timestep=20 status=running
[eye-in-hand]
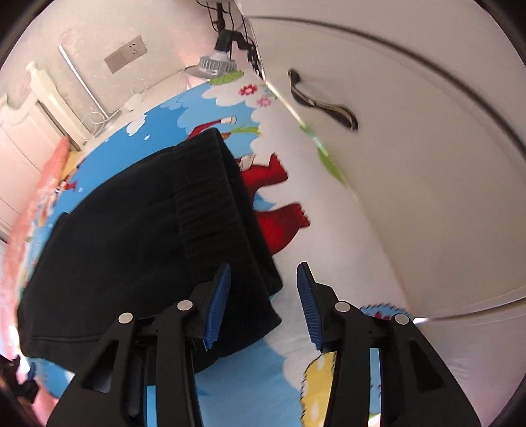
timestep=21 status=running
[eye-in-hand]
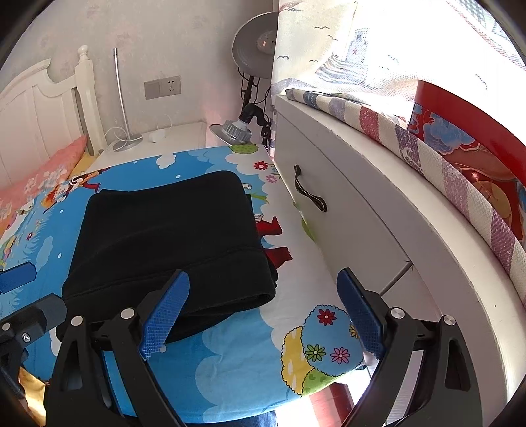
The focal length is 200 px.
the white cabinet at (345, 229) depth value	237mm
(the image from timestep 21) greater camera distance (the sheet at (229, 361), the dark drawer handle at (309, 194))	the dark drawer handle
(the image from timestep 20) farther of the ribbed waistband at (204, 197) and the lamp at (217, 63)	the lamp
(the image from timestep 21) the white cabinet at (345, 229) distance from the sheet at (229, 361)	210mm
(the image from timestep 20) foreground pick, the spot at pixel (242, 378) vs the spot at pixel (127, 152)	the spot at pixel (242, 378)
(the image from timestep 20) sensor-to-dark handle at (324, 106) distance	140mm
